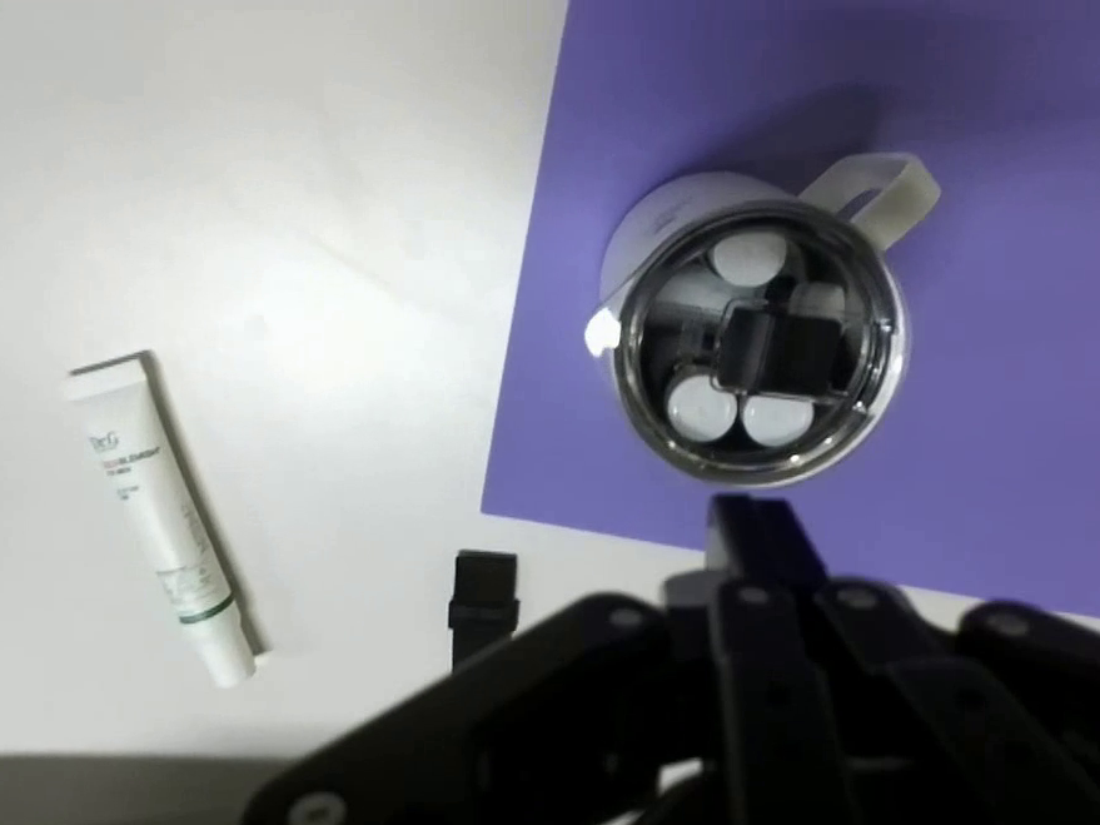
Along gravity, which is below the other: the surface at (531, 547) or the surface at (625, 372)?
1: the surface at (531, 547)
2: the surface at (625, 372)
1
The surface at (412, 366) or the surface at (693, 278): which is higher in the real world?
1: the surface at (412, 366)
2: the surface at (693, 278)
2
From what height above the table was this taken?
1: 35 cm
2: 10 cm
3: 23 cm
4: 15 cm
1
